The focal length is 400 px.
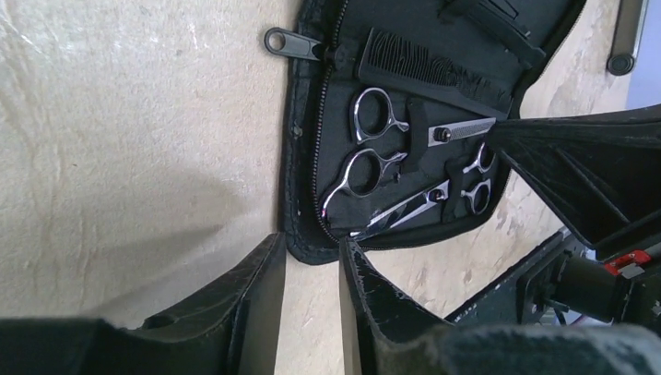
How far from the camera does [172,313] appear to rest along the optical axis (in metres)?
0.077

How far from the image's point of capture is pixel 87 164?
122 mm

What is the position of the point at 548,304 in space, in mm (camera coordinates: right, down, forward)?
(234, 126, 424)

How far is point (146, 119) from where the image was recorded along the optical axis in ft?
0.429

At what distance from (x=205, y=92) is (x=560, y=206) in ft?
0.614

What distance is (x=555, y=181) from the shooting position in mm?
212

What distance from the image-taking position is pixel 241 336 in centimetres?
7.6

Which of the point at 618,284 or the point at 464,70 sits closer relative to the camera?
the point at 464,70

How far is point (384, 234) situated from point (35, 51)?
0.556 feet

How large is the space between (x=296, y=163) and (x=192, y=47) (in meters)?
0.061

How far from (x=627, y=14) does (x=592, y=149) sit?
15.41 inches

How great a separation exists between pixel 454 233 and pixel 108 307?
202 millimetres

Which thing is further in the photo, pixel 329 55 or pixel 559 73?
pixel 559 73

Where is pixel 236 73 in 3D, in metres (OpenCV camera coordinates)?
(-0.036, -0.043, 0.149)

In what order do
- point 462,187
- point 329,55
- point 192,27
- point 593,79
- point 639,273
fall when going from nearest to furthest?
point 192,27
point 329,55
point 639,273
point 462,187
point 593,79

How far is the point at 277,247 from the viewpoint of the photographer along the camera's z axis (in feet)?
0.418

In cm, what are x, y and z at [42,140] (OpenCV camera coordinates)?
(-8.3, -1.3, 11.3)

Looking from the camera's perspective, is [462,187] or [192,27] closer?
[192,27]

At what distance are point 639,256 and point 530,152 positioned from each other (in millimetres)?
70

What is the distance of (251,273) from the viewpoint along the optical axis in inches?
3.97

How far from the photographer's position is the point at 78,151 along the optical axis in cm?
11.9

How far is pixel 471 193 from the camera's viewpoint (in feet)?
0.900

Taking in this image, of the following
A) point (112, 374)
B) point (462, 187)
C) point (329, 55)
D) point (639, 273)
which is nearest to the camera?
point (112, 374)
